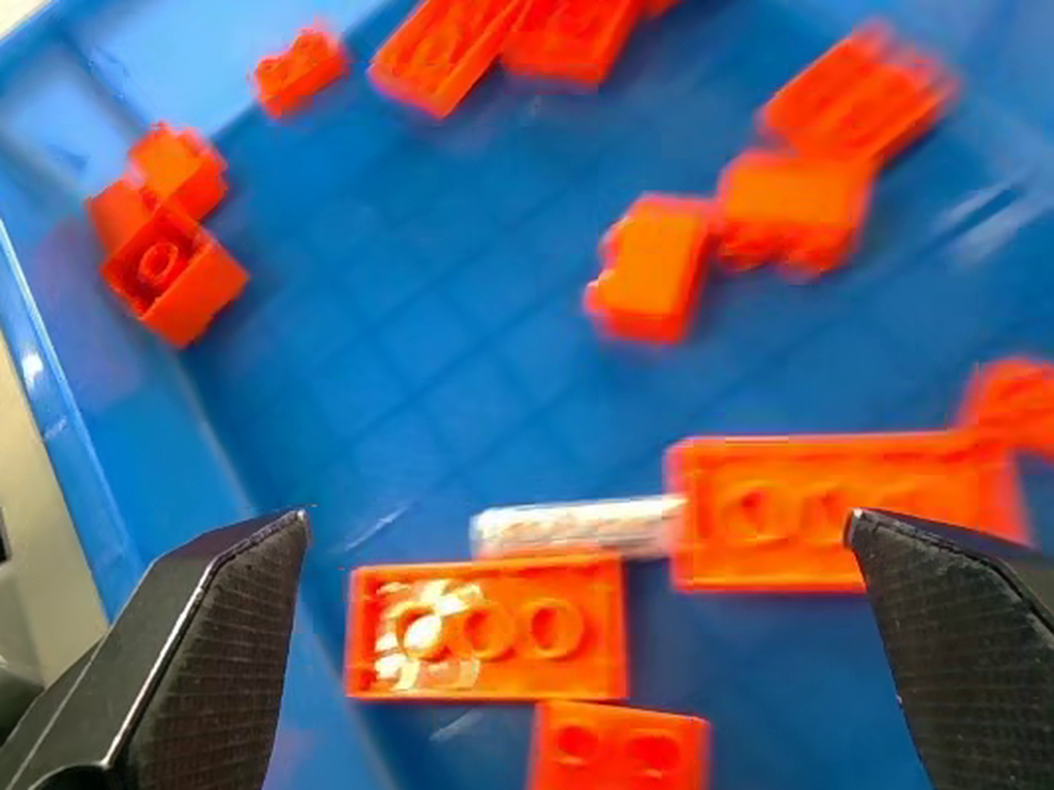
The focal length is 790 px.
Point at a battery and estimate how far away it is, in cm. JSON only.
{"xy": [571, 527], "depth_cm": 17.1}
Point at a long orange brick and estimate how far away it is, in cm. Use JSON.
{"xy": [488, 630], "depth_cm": 17.1}
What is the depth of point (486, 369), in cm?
20.8
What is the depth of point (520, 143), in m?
0.228
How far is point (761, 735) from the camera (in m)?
0.153
